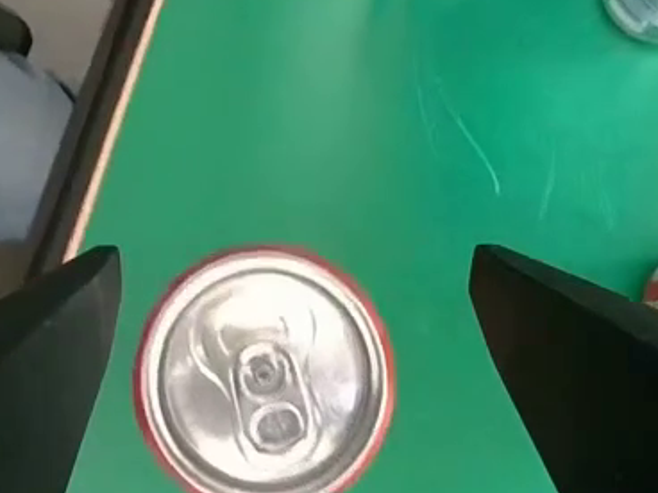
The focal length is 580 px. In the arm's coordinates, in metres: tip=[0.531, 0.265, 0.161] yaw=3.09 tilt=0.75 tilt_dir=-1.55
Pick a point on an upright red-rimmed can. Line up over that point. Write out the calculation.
Upright red-rimmed can: at (261, 374)
Spot straight below the gripper: (306, 296)
Gap right in the picture: about -0.010 m
Gap up in the picture: about -0.017 m
Picture right, in the arm's axes = (cos(yaw), sin(yaw)) = (cos(3.09), sin(3.09)) = (-0.999, 0.052)
Picture up, in the arm's axes = (-sin(yaw), cos(yaw)) = (-0.052, -0.999)
Move = gap right * picture right + gap up * picture up = -0.010 * (-0.999, 0.052) + (-0.017) * (-0.052, -0.999) = (0.011, 0.016) m
New position = tip + move = (0.531, 0.265) + (0.011, 0.016) = (0.542, 0.281) m
Distance to move = sqrt(0.011^2 + 0.016^2) = 0.019 m
Already lined up (within 0.02 m)? 0.019 < 0.02, so yes
